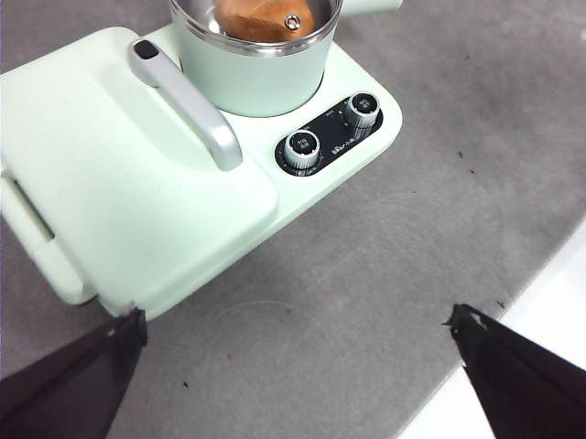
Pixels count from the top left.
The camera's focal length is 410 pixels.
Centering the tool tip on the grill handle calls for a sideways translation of 9.1 cm left.
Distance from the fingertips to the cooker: 26.9 cm.
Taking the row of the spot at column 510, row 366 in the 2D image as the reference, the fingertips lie above it.
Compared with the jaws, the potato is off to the left.
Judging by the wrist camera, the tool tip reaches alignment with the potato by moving up.
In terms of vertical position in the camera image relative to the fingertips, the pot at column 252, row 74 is further up.
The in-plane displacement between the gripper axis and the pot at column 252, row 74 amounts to 4.3 cm left and 6.3 cm up.
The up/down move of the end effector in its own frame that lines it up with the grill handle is 4.0 cm up.
